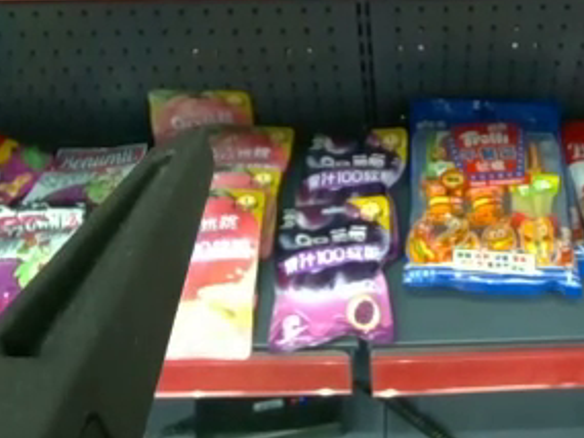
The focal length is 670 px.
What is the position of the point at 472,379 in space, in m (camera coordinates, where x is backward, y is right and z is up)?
(-0.574, 0.157, -0.141)

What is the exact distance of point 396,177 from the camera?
67.5cm

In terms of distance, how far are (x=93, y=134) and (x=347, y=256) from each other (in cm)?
36.2

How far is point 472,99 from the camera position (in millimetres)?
718

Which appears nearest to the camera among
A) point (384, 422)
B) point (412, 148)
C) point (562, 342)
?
point (562, 342)

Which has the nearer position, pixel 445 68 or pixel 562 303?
pixel 562 303

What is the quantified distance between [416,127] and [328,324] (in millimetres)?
235

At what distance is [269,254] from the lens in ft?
2.156

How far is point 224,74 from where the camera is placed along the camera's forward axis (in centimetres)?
74.4

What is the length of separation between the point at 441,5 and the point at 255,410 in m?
0.584

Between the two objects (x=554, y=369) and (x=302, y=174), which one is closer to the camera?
(x=554, y=369)

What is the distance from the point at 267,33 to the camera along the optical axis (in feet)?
2.311

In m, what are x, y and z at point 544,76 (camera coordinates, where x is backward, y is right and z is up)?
(-0.694, 0.275, 0.155)

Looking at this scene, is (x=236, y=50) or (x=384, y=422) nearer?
(x=236, y=50)

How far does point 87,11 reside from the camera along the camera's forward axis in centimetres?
71.7

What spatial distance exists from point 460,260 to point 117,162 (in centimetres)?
38.4

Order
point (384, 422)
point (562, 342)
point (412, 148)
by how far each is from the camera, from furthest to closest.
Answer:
1. point (384, 422)
2. point (412, 148)
3. point (562, 342)

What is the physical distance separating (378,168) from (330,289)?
0.488 ft

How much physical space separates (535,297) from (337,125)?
0.958ft

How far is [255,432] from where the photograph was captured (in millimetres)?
923

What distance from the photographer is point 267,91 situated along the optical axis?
2.459 ft

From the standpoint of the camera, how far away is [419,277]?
0.591 m

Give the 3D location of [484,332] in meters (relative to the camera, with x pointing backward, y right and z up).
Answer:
(-0.573, 0.169, -0.100)
